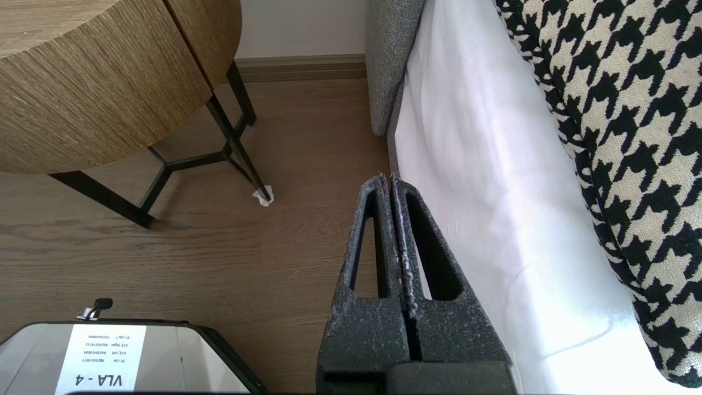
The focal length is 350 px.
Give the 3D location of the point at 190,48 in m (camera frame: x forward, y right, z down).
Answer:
(0.363, -0.167, -0.155)

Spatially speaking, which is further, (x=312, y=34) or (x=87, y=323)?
(x=312, y=34)

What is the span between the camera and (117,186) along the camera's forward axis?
840 millimetres

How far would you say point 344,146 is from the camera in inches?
35.86

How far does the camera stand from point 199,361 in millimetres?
463

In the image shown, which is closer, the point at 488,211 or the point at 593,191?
the point at 593,191

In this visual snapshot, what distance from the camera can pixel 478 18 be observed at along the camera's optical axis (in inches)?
11.92

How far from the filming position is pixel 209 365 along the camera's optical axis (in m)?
0.462

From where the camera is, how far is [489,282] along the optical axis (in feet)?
0.884

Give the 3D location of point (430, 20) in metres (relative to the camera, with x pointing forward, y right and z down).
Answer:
(0.405, 0.091, -0.205)

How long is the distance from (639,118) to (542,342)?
0.138 m

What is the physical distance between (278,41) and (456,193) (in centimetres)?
76.3

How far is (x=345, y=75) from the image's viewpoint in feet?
3.280

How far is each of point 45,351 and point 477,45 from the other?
0.640 metres

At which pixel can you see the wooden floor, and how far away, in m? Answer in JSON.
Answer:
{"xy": [219, 264], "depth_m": 0.783}

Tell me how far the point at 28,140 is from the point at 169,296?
518 millimetres

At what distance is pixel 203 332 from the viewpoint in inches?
19.20

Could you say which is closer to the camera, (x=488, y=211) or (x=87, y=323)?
(x=488, y=211)
